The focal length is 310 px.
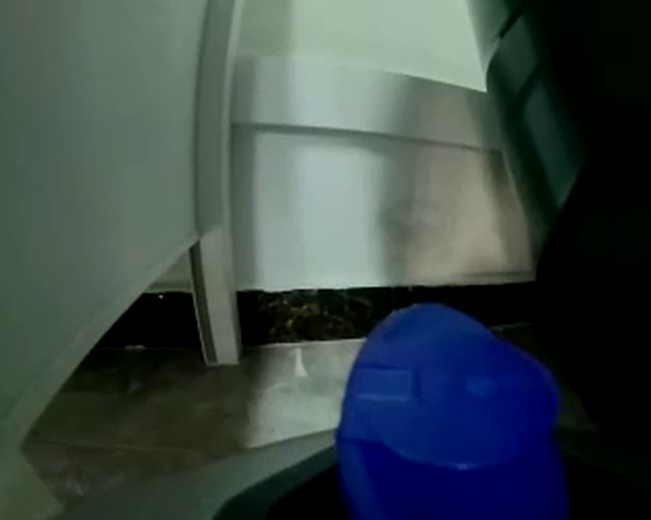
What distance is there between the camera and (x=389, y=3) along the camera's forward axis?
20.89 inches

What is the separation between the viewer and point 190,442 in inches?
13.10

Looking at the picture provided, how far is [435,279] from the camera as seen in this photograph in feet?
1.676

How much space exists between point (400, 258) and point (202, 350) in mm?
348

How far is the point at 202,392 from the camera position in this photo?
16.34 inches

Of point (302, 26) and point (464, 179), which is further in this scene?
point (302, 26)

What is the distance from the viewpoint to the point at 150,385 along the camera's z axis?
1.397 feet

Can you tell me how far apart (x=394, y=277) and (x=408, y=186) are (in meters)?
0.150

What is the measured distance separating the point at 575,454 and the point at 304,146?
0.463 meters

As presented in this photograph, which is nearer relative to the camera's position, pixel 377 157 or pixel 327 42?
pixel 377 157

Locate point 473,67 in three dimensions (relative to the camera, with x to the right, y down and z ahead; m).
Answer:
(0.284, -0.416, 0.556)

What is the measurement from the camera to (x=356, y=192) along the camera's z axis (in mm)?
476

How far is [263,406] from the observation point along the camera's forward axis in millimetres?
387

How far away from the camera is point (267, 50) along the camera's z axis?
54.3 centimetres

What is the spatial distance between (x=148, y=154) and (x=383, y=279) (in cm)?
36.5

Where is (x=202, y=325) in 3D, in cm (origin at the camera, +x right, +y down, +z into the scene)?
(-17.6, 9.0, 45.7)

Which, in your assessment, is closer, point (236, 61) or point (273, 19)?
point (236, 61)
